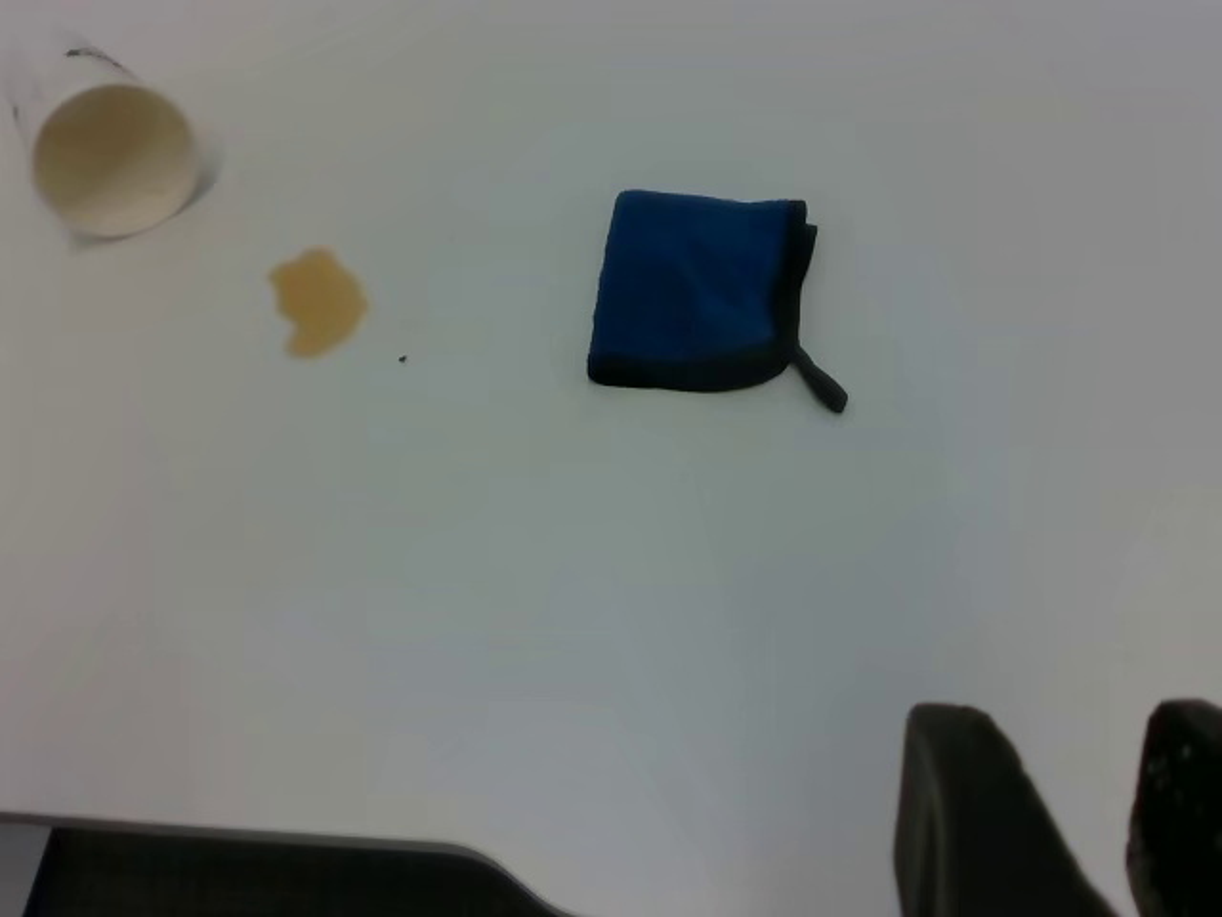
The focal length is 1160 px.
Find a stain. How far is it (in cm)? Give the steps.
Pixel: (319, 295)
Endpoints: (285, 317), (357, 281)
Size in pixels = √((357 - 285)² + (317 - 281)²) = 80 px
Real size ≈ 4.2 cm
Distance from the camera = focal length · real size / size in pixels = 1160 · 4.2 / 80 = 60.9 cm
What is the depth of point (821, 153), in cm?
66.3
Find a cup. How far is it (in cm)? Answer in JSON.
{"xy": [111, 148], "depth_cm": 62.7}
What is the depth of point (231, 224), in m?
0.648
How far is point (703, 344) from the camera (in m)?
0.579
